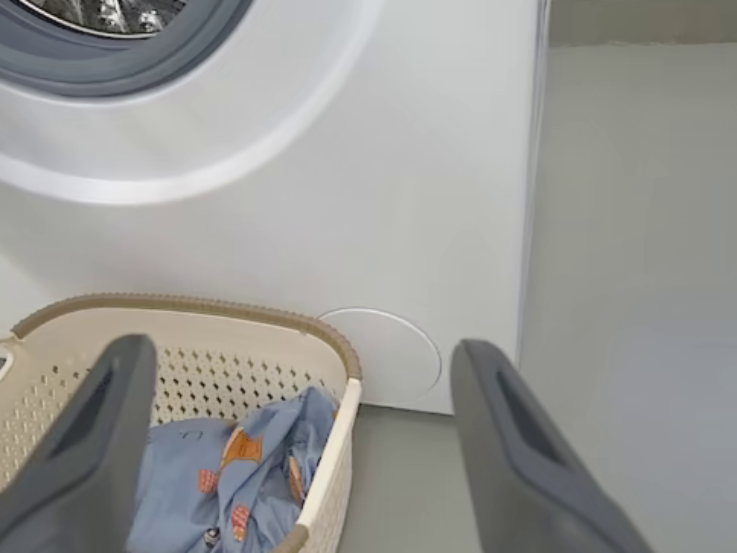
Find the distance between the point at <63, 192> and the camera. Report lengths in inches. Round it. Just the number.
21
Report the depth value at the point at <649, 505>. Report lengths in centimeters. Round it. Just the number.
54
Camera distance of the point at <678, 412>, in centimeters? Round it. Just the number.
60
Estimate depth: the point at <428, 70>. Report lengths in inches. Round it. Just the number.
16
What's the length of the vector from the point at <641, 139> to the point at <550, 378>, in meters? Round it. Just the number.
0.40
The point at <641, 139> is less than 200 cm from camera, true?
yes
